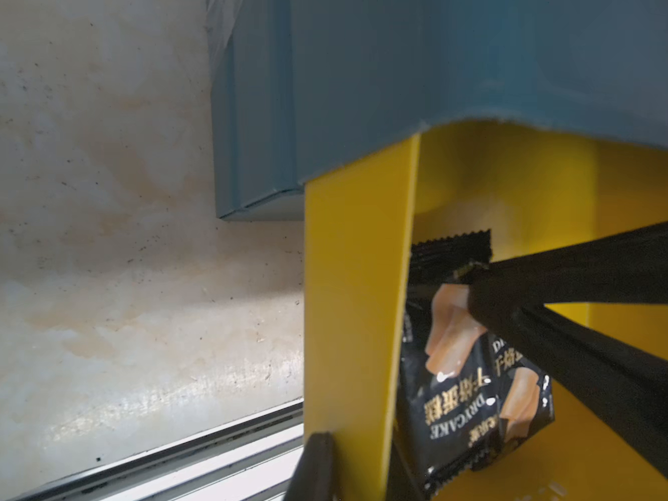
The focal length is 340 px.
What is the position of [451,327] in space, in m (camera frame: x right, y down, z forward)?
(0.041, 0.025, 0.117)

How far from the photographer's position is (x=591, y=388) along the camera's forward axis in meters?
0.089

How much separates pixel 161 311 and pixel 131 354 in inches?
1.20

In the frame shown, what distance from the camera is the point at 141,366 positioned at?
22.5cm

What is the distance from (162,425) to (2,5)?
0.253 meters

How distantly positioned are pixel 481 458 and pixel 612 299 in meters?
0.083

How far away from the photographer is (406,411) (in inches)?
4.67

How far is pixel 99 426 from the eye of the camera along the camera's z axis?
0.215 m

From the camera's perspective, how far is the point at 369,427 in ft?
0.227

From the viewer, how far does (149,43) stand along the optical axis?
22.0cm

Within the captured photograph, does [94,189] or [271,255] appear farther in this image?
[271,255]

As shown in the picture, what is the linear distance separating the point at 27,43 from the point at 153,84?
6.4 cm

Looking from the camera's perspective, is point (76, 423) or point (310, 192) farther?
point (76, 423)

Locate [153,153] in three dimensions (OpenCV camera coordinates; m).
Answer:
(-0.120, -0.061, 0.223)

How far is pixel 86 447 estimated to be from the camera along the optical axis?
0.212 meters

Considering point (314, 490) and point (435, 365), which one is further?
point (435, 365)

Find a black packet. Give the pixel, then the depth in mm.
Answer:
(451, 391), 121 mm

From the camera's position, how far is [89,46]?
0.672ft
